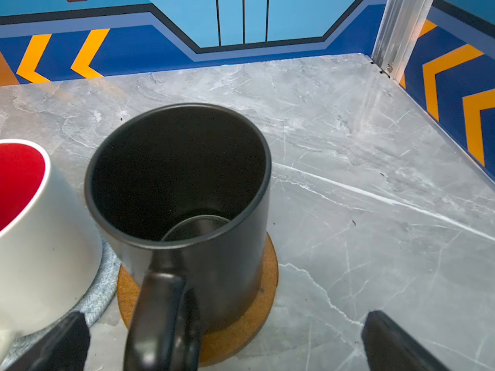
Robot, how far forward along the approach axis is the black cup at (183, 204) from your fingertips? Roughly is fine.
Roughly 10 centimetres
Relative to where the hand is now, is the black cup at (183, 204) left or right?
Left
